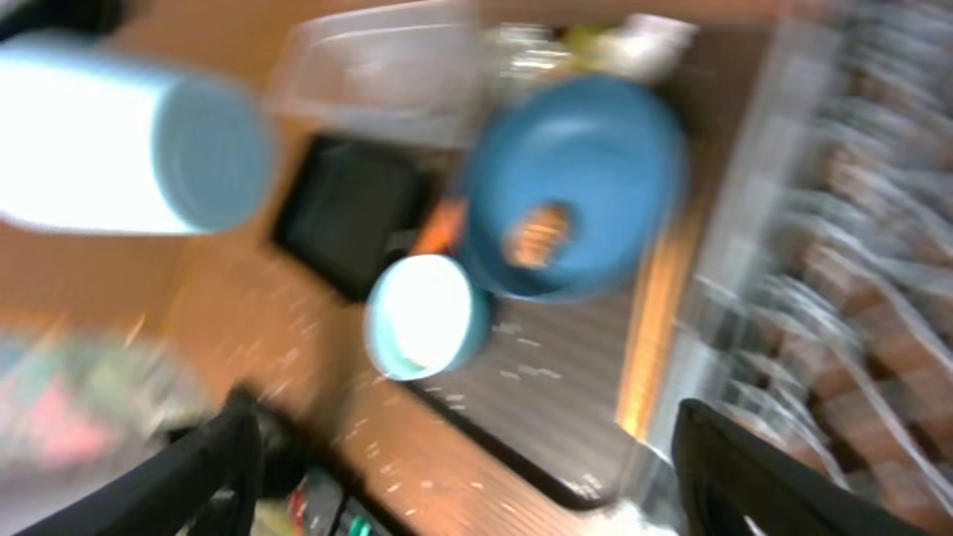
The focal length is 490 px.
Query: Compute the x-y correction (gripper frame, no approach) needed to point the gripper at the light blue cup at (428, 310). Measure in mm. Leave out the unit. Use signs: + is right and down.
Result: -47, 175
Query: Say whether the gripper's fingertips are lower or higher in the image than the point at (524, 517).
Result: higher
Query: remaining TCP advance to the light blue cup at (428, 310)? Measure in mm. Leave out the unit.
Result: 357
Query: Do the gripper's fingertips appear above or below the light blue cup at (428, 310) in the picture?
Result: below
